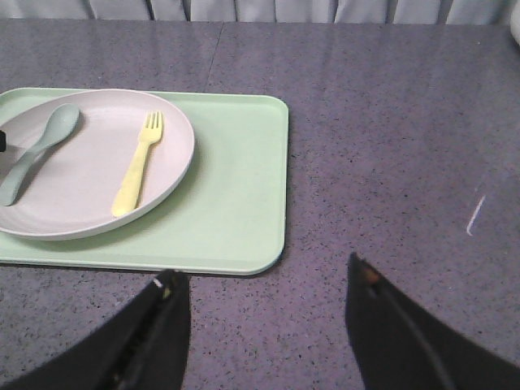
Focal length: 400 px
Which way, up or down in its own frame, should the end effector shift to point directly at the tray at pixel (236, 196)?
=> Down.
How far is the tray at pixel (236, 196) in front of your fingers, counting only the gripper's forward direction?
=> ~10.7 in.
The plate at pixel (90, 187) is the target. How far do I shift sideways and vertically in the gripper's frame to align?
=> Left: 6.9 in, down: 2.9 in.
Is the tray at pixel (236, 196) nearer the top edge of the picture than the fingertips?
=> Yes.
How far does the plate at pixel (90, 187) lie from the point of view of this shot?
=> ~16.1 in.
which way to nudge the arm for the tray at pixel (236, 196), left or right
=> Left.
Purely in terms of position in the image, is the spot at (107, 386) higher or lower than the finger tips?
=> Lower.
